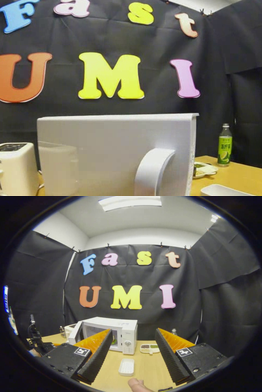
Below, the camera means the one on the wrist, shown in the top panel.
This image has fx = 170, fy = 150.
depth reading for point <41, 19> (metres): 0.792
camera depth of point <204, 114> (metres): 1.004
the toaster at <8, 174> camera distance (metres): 0.246
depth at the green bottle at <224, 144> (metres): 0.587
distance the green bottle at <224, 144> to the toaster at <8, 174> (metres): 0.736
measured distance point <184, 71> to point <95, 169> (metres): 0.954
